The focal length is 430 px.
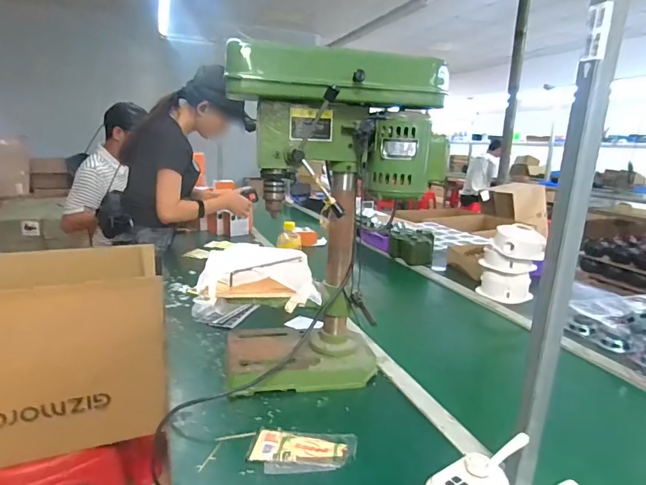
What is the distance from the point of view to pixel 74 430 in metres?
1.407

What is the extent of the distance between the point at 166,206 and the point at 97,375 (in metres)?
0.630

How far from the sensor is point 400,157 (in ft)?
2.448

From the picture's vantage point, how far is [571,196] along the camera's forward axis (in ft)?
1.488

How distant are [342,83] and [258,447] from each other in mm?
560

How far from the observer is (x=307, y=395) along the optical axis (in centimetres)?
76.2

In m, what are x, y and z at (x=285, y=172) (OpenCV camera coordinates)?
(-0.066, -0.122, 0.743)

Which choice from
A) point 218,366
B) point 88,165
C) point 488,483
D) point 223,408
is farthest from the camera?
point 88,165

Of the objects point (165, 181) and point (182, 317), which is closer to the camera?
point (182, 317)

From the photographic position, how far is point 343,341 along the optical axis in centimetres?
83.7

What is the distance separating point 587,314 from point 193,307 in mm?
990

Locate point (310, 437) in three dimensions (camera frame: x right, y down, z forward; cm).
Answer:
(-1.8, 29.0, 63.7)

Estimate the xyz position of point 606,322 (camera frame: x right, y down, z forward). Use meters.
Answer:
(0.677, 0.191, 1.024)

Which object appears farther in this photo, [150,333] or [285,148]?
[150,333]

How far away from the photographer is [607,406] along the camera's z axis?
2.931 feet

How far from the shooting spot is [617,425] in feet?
2.862

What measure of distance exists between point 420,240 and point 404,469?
1097 mm

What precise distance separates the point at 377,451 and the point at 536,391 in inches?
9.26

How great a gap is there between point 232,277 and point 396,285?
48.00 inches

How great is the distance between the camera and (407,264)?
5.399 feet

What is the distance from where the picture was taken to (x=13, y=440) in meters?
1.336

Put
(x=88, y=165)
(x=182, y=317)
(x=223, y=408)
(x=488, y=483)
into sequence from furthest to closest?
(x=88, y=165) > (x=182, y=317) > (x=223, y=408) > (x=488, y=483)

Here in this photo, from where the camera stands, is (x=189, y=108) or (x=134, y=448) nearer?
(x=134, y=448)
